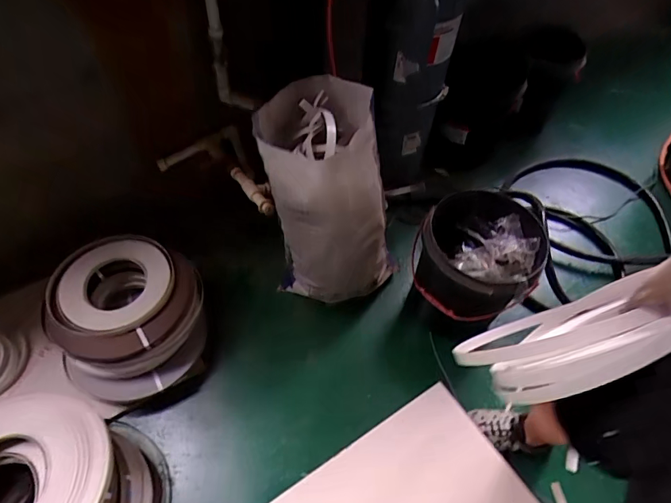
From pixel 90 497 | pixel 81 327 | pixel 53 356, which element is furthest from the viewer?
pixel 53 356

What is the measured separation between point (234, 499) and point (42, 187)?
1012mm

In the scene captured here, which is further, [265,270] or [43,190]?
[265,270]

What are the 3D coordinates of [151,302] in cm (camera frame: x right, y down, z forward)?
(-58.9, 16.5, 145.3)

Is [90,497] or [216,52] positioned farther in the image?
[216,52]

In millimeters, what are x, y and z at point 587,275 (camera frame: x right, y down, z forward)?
(970, 94, 1747)

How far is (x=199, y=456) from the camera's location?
1304 mm

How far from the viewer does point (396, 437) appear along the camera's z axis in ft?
3.775

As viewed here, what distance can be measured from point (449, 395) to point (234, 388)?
66.1 cm

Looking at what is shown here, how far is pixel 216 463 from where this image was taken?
1.301 m

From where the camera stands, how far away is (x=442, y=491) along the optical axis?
1.097 metres

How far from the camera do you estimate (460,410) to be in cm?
120.4

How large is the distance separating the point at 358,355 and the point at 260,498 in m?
0.524

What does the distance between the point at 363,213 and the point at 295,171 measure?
0.291 m

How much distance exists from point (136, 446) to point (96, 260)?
550 mm

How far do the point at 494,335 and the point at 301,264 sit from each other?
62.3 cm

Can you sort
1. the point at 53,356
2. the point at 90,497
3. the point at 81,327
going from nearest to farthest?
the point at 90,497 → the point at 81,327 → the point at 53,356

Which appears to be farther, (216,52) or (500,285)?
(216,52)

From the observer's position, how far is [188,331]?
138.4cm

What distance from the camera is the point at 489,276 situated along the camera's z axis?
1298mm

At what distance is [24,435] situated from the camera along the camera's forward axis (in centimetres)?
104.2

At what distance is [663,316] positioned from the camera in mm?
591

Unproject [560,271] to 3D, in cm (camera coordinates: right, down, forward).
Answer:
(86.9, 7.9, 175.0)
